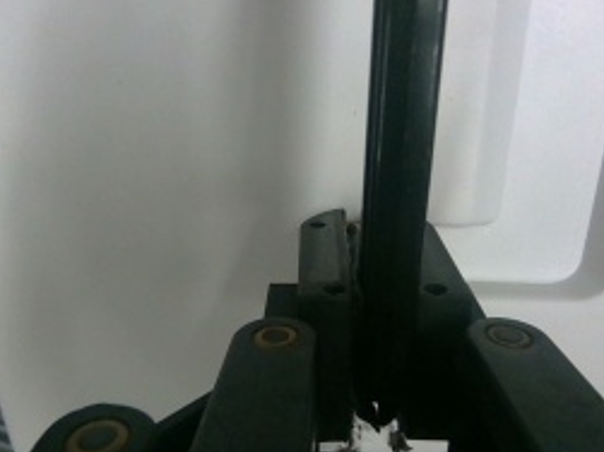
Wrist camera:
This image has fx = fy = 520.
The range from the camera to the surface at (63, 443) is 58 mm.
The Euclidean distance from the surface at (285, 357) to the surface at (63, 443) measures 28 mm.
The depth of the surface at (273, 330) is 77 mm.
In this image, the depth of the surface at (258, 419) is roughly 59 mm.
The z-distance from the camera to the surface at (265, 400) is 63 mm.
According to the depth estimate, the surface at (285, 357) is 71 mm from the camera.
